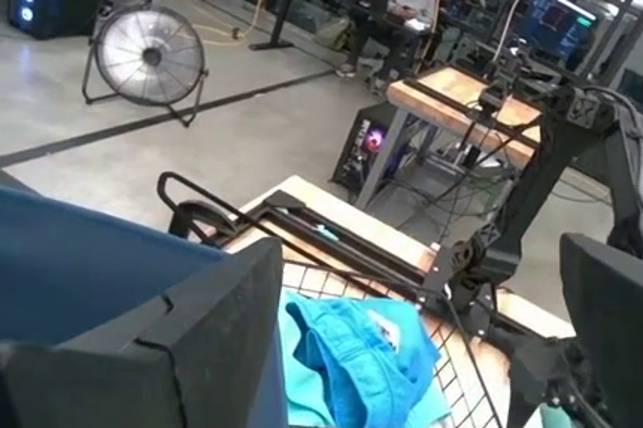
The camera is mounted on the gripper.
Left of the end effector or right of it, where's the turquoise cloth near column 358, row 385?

Left.

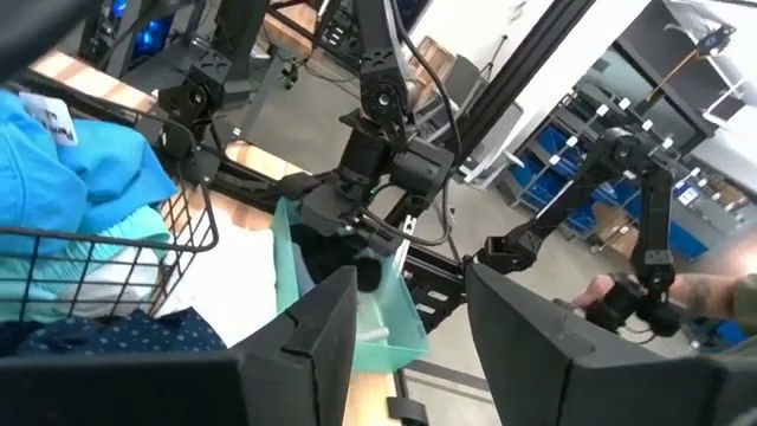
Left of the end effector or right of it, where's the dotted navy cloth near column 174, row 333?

Left.

